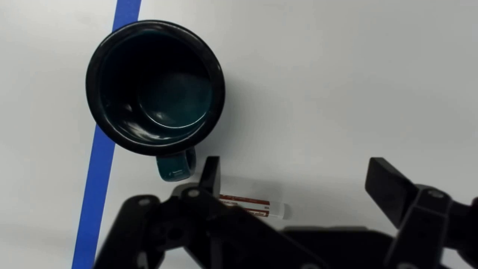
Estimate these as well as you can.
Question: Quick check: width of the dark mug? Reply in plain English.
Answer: To grasp the dark mug, the gripper must open about 4.1 in.

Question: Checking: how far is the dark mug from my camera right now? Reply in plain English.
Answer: The camera is separated from the dark mug by 11.0 in.

